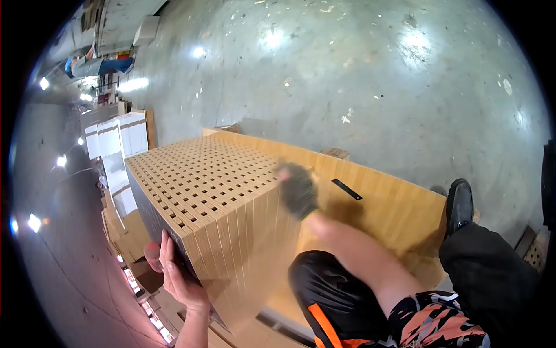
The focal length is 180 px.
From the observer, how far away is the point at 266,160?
51.5 cm

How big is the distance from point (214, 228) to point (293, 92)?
56.3 centimetres

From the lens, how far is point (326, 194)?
530mm

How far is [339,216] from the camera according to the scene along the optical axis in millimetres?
526

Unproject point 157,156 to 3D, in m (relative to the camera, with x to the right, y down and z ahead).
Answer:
(-0.418, -0.093, 0.469)

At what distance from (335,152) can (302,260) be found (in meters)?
0.343

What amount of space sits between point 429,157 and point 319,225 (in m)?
0.441

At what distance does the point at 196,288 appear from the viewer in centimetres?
23.5

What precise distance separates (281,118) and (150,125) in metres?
1.680

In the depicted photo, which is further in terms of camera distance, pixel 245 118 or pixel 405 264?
pixel 245 118

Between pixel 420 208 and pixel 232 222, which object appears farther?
pixel 420 208

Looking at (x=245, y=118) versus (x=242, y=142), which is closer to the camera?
(x=242, y=142)

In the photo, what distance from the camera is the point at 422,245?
40.4 centimetres

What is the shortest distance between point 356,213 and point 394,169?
8.22 inches

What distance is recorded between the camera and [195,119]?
3.270 feet

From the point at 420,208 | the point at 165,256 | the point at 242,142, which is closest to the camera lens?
the point at 165,256

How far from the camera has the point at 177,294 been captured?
0.684 feet

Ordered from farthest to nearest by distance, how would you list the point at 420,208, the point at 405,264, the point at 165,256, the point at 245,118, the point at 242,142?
the point at 245,118
the point at 242,142
the point at 405,264
the point at 420,208
the point at 165,256

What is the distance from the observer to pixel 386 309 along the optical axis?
19.0 centimetres

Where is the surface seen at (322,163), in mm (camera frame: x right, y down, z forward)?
(108, -62, 503)

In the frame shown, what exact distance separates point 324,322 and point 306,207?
0.270m

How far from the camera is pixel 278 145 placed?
55.2 cm

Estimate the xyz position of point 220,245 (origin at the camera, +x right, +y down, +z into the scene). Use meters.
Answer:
(-0.112, 0.104, 0.280)
